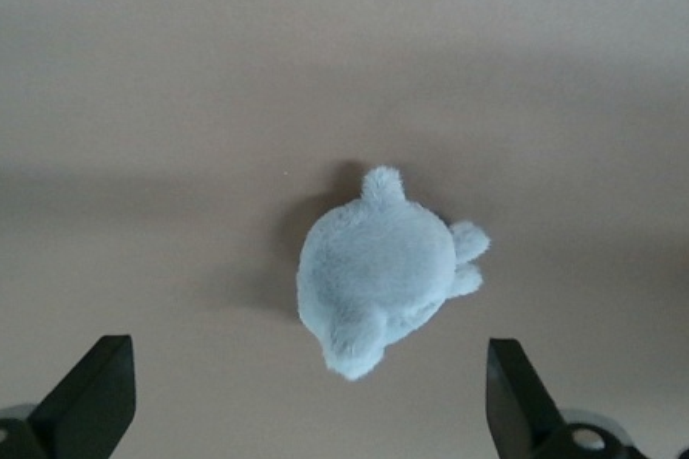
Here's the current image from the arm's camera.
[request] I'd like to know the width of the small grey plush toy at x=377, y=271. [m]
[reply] Approx. 0.092 metres.
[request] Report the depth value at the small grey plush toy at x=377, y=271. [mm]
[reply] Approx. 298 millimetres.
